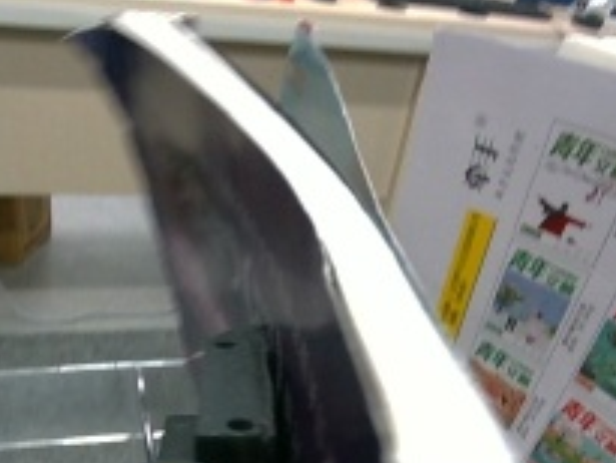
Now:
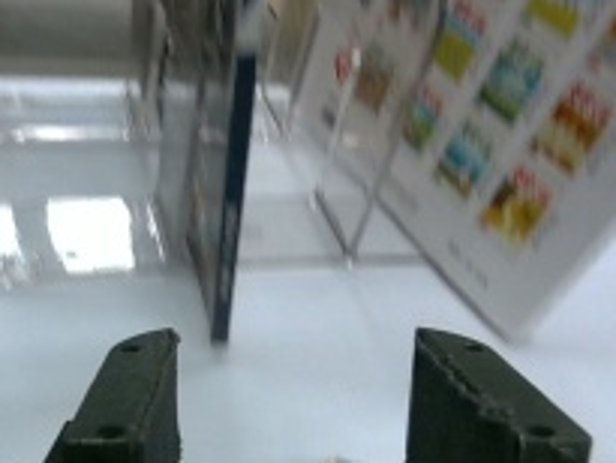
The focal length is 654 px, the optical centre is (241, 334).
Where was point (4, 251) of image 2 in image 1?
out of view
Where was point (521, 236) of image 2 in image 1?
out of view
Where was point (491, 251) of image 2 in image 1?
out of view
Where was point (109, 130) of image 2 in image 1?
out of view
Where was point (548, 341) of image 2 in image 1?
out of view
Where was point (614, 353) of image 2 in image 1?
out of view
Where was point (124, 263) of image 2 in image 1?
out of view
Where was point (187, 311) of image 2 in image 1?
out of view
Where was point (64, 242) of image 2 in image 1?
out of view
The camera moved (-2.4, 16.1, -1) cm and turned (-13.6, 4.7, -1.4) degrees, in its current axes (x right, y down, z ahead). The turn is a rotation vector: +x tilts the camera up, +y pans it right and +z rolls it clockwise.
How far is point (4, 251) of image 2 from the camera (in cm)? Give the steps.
Match in image 1: out of view, so can't triangulate
Depth by eye: about 26.7 cm
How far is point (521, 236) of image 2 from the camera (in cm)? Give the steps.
Match in image 1: out of view, so can't triangulate
Depth by eye: about 26.7 cm
